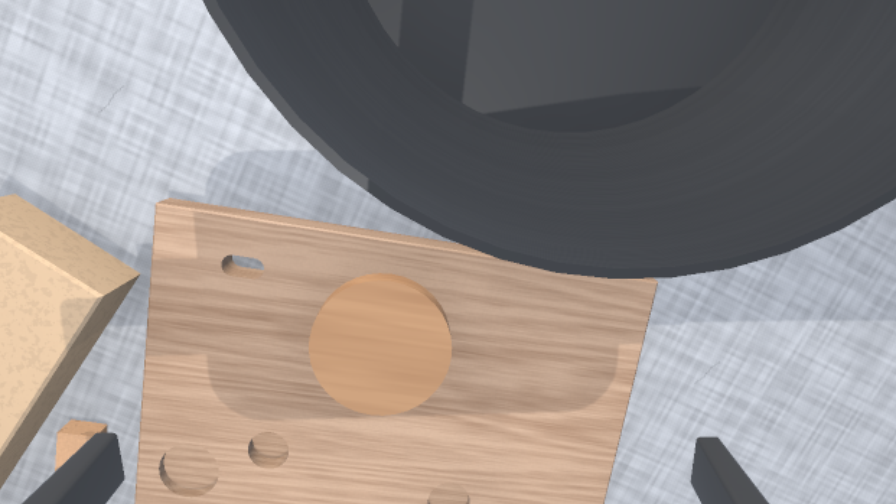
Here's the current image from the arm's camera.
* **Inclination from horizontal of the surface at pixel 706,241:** 78°
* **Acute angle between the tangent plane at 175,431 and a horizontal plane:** 0°
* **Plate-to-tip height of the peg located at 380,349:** 0.008 m
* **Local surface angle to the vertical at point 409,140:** 20°
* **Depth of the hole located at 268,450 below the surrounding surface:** 0.006 m
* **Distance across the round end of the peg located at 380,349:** 0.037 m
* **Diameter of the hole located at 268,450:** 0.011 m
